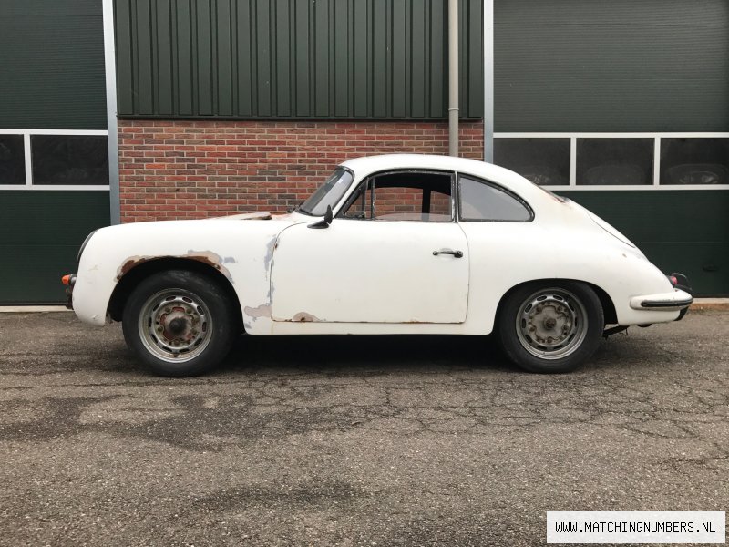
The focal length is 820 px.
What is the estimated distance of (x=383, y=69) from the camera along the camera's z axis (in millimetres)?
9219

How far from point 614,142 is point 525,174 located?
43.7 inches

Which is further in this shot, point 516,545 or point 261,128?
point 261,128

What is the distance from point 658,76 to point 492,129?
6.76ft

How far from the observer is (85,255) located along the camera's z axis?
583cm

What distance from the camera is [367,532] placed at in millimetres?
3203

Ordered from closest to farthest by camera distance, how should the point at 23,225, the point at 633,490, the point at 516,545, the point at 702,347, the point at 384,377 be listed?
the point at 516,545, the point at 633,490, the point at 384,377, the point at 702,347, the point at 23,225

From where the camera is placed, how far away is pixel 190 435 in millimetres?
4453

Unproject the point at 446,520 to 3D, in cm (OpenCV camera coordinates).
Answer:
(33, 100, 333)

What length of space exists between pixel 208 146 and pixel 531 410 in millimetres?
5458

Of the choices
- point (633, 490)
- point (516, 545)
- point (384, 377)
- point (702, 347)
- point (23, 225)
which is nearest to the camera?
point (516, 545)

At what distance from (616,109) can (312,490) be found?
7305mm

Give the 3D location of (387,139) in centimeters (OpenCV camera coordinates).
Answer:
(26, -152, 930)

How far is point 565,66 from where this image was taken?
9.53m

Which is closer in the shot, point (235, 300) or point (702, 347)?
point (235, 300)

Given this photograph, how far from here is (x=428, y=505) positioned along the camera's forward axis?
348 cm

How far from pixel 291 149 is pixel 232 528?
21.2 feet

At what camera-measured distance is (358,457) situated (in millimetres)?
4090

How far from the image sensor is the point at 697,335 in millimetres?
7539

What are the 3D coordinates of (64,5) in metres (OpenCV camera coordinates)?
(-3.30, -2.94, 9.02)

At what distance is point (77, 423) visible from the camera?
184 inches

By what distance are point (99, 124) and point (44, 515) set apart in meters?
6.59

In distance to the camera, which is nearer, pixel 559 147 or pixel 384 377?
pixel 384 377
